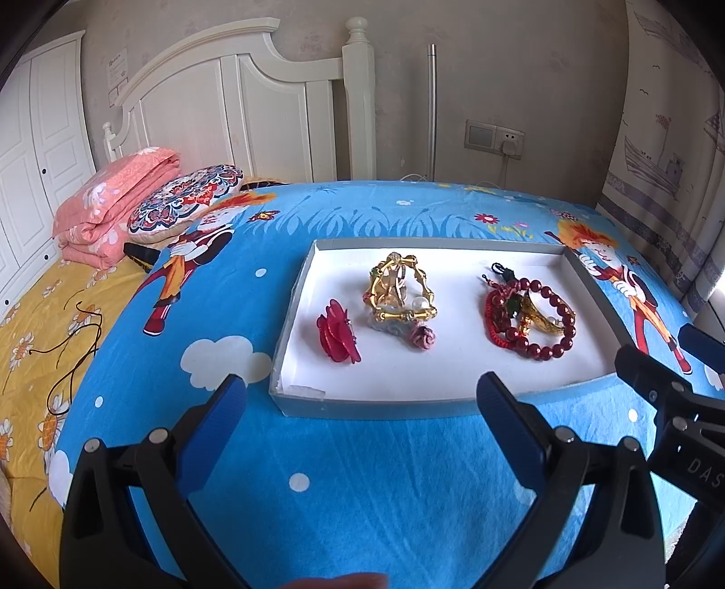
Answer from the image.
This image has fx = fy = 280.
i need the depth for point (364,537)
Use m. about 0.114 m
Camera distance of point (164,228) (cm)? about 54.3 cm
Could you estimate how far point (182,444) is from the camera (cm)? about 6.1 cm
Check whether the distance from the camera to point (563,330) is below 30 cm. yep
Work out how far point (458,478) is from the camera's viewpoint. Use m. about 0.138 m
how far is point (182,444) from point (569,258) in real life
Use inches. about 14.4 in
